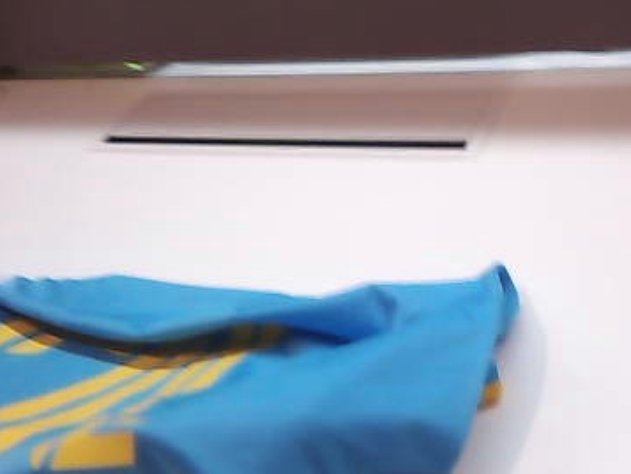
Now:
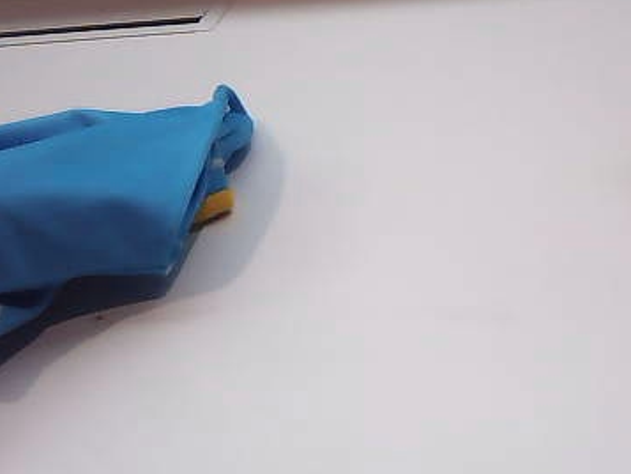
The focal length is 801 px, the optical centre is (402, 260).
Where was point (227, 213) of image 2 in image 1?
[495, 400]
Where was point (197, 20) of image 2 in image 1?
[461, 144]
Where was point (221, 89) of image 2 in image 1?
[496, 270]
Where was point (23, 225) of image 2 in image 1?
[346, 443]
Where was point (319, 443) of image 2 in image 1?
out of view
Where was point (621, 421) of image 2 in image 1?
out of view
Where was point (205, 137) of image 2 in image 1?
[487, 346]
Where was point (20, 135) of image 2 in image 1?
[329, 310]
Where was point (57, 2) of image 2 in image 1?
[338, 104]
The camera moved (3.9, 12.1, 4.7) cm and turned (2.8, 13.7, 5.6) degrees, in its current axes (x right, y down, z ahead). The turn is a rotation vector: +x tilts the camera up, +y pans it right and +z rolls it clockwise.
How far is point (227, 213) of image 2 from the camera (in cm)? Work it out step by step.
In image 1: (495, 400)
Lens distortion: small
Without the rotation = (495, 400) rotated by (-2.8, -13.7, -5.6) degrees = (318, 440)
Shift in y = 440 - 213 = 227 px
Pixels from centre = 440 - 260 = 180 px
Depth = (focal length * move down - pixels from centre * move ahead) / shift = (801 * 12.1 - 180 * 4.7) / 227 = (9692.1 - 846) / 227 = 8846.1 / 227 = 39.0 cm
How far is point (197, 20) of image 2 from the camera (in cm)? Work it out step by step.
In image 1: (461, 144)
Lens distortion: small
Without the rotation = (461, 144) rotated by (-2.8, -13.7, -5.6) degrees = (259, 187)
Shift in y = 187 - 20 = 167 px
Pixels from centre = 187 - 260 = -73 px
Depth = (focal length * move down - pixels from centre * move ahead) / shift = (801 * 12.1 - (-73) * 4.7) / 167 = (9692.1 - (-343.1)) / 167 = 10035.2 / 167 = 60.1 cm
